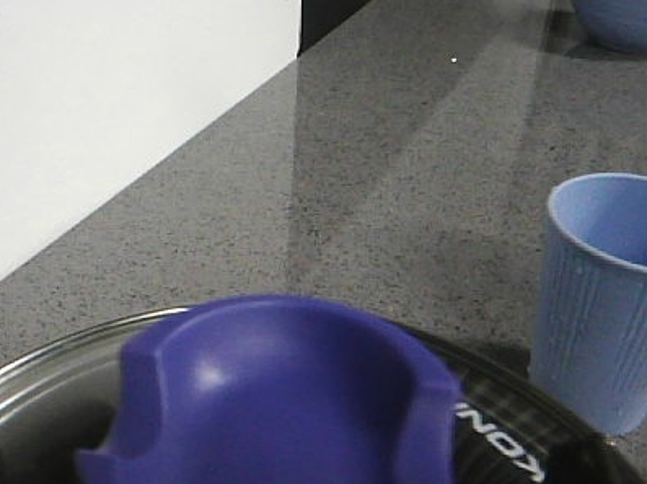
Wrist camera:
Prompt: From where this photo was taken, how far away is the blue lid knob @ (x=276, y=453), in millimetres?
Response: 135

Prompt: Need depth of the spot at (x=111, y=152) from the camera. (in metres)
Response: 0.525

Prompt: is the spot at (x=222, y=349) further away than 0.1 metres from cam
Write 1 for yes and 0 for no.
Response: 1

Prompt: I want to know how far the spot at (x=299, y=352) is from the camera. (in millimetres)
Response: 150

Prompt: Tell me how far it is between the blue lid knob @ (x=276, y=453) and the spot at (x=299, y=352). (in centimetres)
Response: 2.2

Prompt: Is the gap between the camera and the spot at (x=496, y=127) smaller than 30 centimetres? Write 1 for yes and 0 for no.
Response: 0

